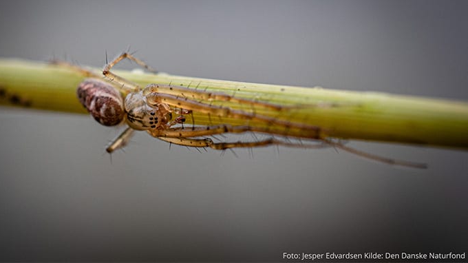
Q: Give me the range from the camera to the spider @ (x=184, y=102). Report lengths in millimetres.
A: 34 millimetres
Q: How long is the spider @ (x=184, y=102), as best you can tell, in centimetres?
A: 2.0 centimetres
